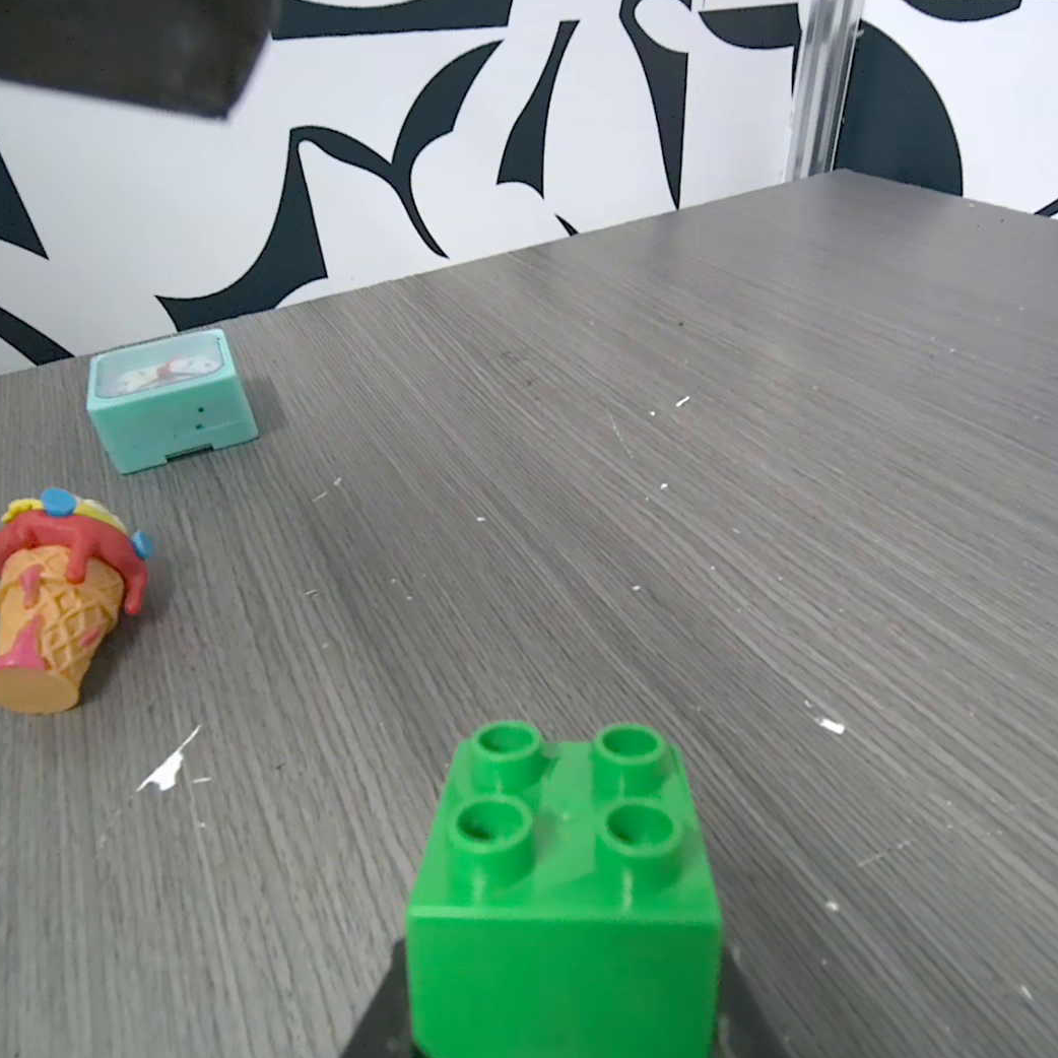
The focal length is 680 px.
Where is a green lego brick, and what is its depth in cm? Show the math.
Position in the image: (559, 905)
Edge pixels: (406, 947), (720, 947)
Apparent size = 720 − 406 = 314 px
Physical size ≈ 3.2 cm
Depth = focal length × physical size ÷ apparent size = 680 × 3.2 ÷ 314 = 6.9 cm
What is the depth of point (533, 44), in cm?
51.4
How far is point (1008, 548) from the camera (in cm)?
23.3
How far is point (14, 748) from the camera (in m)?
0.192
